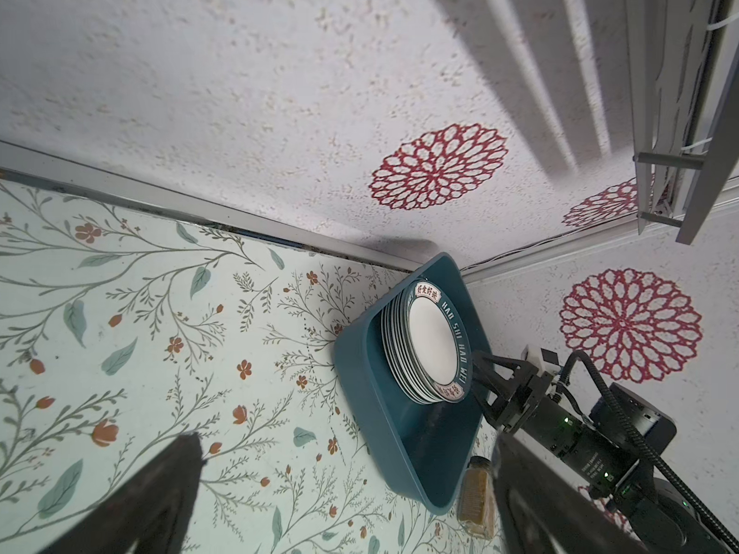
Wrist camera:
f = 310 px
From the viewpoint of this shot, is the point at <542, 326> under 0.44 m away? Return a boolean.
false

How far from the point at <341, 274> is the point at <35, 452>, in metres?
about 0.344 m

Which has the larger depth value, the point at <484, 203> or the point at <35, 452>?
the point at <484, 203>

